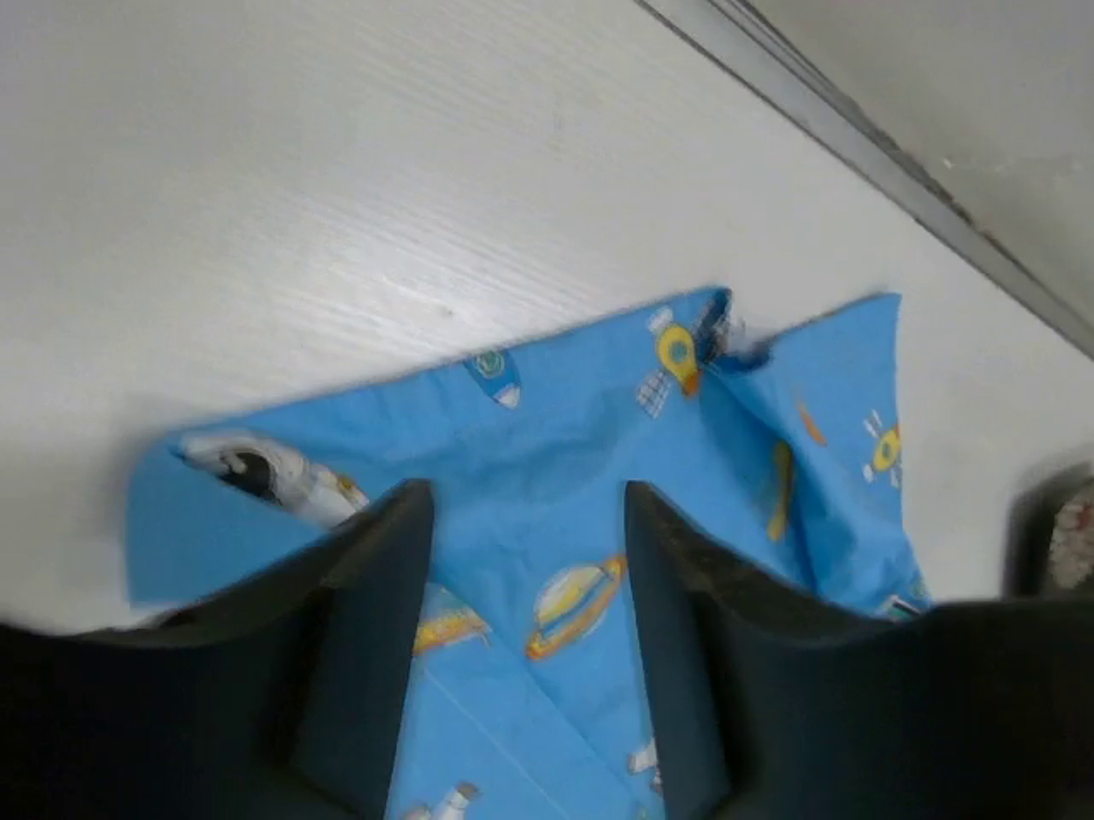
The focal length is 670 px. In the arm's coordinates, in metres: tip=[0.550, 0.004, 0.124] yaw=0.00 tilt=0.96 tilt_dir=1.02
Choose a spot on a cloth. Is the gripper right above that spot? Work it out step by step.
Cloth: at (773, 445)
Where the gripper would land: (363, 442)
Offset right in the image: about 0.227 m
Offset up in the image: about -0.024 m
Image right, in the arm's axes = (cos(yaw), sin(yaw)) = (cos(0.00), sin(0.00)) = (1.000, 0.000)
Image up, in the arm's axes = (-sin(yaw), cos(yaw)) = (0.000, 1.000)
Move = offset right * image right + offset up * image up = 0.227 * (1.000, 0.000) + (-0.024) * (0.000, 1.000) = (0.227, -0.024) m
Target = tip + move = (0.550, 0.004) + (0.227, -0.024) = (0.777, -0.020) m
Length of the move = sqrt(0.227^2 + (-0.024)^2) = 0.228 m
Lined up (within 0.02 m)? 0.228 >= 0.02, so no
